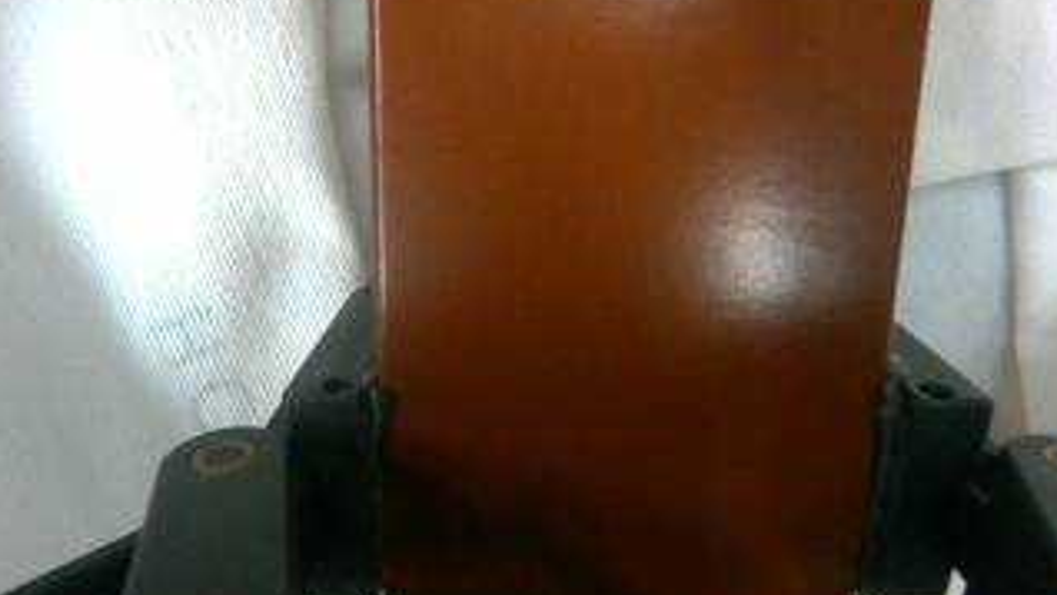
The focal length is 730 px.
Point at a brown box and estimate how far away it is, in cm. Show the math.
Pixel: (646, 231)
Edges: (380, 292), (892, 292)
Apparent size = 892 - 380 = 512 px
Actual size ≈ 5.4 cm
Distance from the camera = focal length × actual size / apparent size = 730 × 5.4 / 512 = 7.7 cm
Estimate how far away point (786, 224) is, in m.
0.075
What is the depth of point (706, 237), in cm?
7.6
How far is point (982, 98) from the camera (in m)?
0.120
